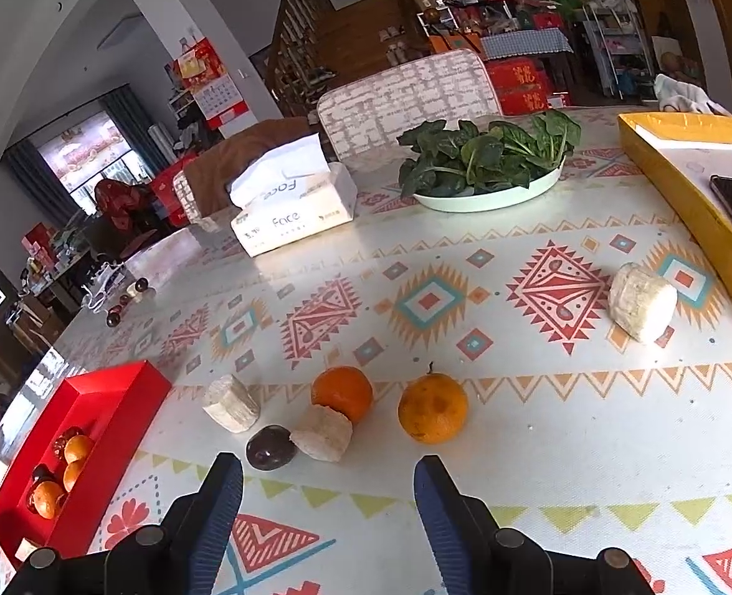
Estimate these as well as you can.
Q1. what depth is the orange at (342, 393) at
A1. The camera depth at the orange at (342, 393) is 19cm.

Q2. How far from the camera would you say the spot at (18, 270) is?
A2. The estimated depth of the spot at (18, 270) from the camera is 368cm.

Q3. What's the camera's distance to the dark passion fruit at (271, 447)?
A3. From where the picture was taken, the dark passion fruit at (271, 447) is about 19cm away.

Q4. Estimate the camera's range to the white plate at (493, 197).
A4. The distance from the camera to the white plate at (493, 197) comes out to 32cm.

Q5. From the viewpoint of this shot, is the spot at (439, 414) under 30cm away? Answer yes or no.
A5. Yes.

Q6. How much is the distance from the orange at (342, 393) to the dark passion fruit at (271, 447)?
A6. In the real scene, the orange at (342, 393) and the dark passion fruit at (271, 447) are separated by 5cm, point to point.

